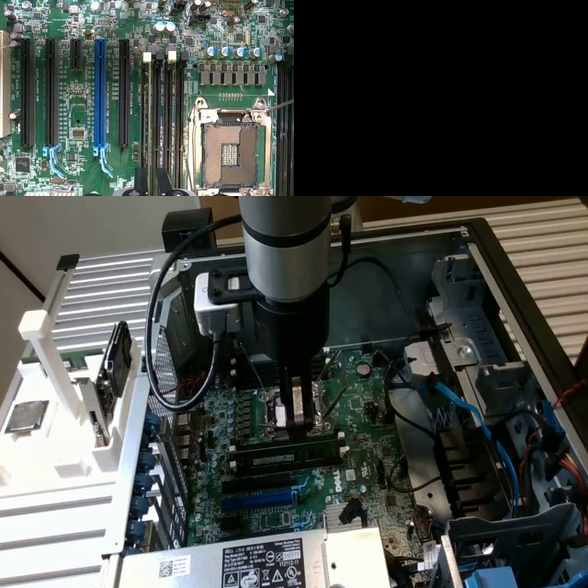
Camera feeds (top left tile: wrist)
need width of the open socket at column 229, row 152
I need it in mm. 50
